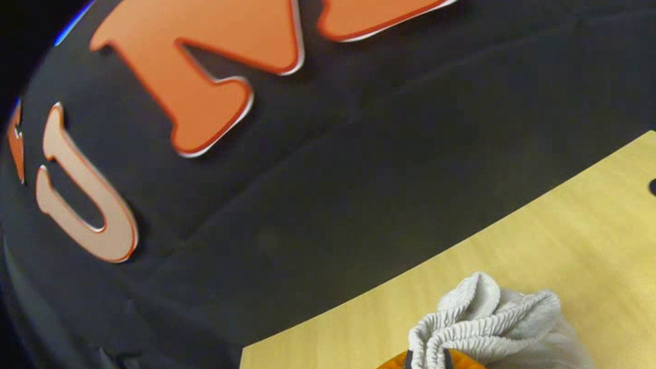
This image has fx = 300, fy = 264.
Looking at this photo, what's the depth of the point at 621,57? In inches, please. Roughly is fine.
11 inches.

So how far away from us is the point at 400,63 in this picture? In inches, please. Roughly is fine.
14 inches.

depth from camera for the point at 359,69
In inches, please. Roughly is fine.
14 inches.

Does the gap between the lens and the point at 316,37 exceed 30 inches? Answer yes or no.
No.

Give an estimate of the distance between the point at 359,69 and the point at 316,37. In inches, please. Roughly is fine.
3 inches.

